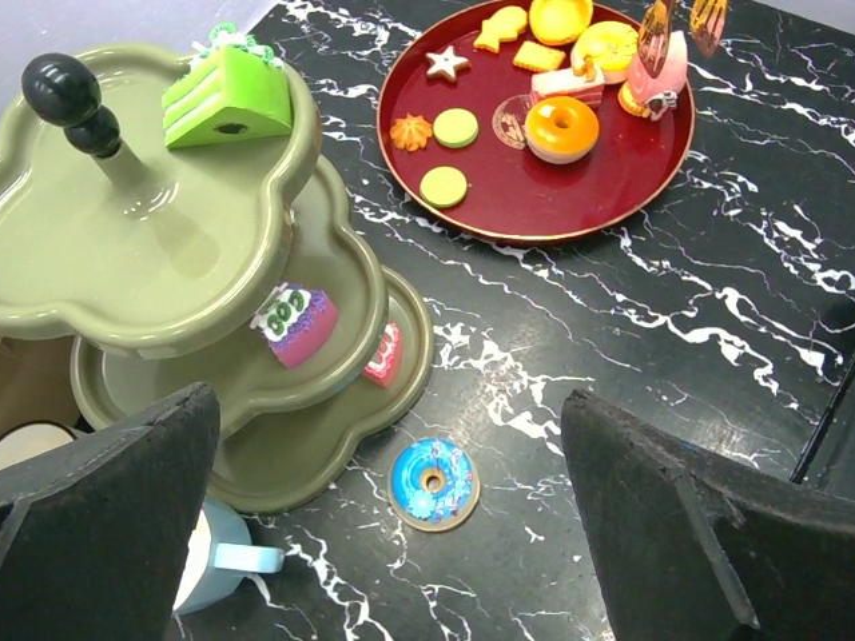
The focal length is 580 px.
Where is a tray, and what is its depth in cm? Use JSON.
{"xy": [535, 203], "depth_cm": 54.4}
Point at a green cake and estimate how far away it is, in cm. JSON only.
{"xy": [229, 100], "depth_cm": 26.1}
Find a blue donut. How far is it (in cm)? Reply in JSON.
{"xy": [433, 461], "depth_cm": 44.1}
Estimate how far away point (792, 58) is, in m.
0.576
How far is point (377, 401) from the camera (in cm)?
48.3
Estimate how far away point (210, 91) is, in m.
0.270
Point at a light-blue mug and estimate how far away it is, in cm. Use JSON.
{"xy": [225, 560], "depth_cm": 36.2}
